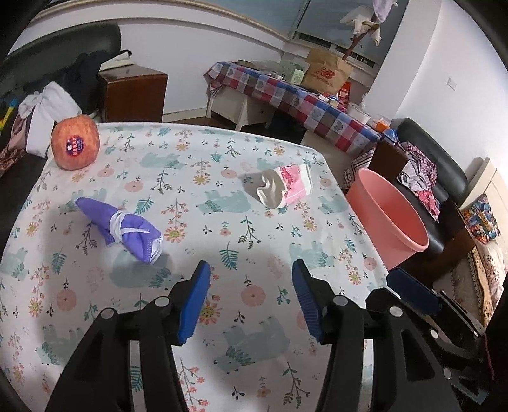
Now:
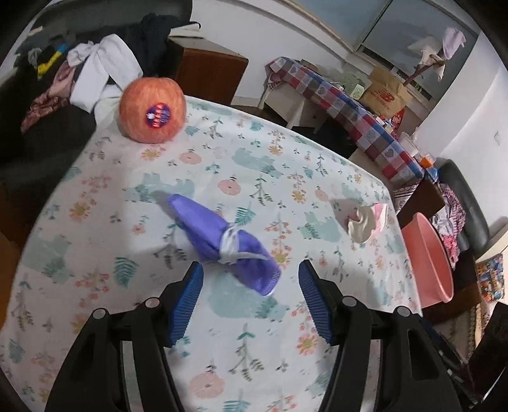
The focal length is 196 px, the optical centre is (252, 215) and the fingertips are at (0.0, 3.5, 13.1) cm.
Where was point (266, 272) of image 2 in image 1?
[144, 241]
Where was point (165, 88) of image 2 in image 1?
[76, 123]
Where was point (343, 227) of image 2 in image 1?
[254, 197]
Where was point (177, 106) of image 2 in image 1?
[87, 135]
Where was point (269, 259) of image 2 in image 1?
[151, 232]
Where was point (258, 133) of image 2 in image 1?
[165, 137]
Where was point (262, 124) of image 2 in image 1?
[170, 128]
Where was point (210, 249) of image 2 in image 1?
[107, 233]
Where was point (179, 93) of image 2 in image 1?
[88, 124]
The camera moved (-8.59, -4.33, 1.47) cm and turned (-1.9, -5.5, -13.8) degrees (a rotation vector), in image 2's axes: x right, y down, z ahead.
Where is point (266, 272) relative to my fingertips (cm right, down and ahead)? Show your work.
Match in image 1: (144, 241)
Lens distortion: too large to triangulate
Depth by eye: about 13.3 cm
Right of the camera = (x - centre x) * depth / focal length = (266 - 252) * 13.3 / 196 = 1.0 cm
Down from the camera = (y - centre y) * depth / focal length = (272 - 215) * 13.3 / 196 = 3.9 cm
From the fingertips = (right, down, depth) - fingertips = (1.0, 3.9, 13.3) - (0.0, 3.5, 13.1) = (1.0, 0.4, 0.2) cm
Would closing now pinch that exact spot? yes
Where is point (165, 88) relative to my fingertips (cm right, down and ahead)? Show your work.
Match in image 1: (76, 123)
Lens distortion: too large to triangulate
Depth by eye: about 14.5 cm
Right of the camera: about -8.4 cm
Down from the camera: about -12.2 cm
From the fingertips = (right, down, depth) - fingertips = (-8.4, -12.2, 14.5) - (0.0, 3.5, 13.1) = (-8.4, -15.7, 1.4) cm
Would closing now pinch that exact spot? no
